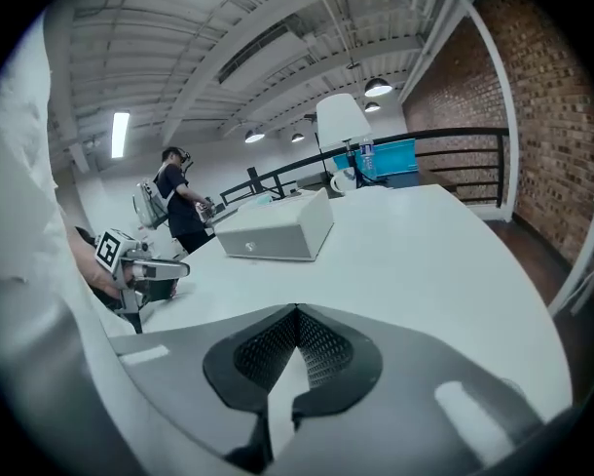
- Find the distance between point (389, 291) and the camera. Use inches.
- I'd say 5.3 inches.
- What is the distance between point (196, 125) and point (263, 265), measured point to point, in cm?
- Roughly 485.7 centimetres in a straight line.
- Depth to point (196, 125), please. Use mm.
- 2899 millimetres or so.
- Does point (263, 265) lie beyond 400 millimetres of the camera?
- No.
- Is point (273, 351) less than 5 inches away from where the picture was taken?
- Yes.
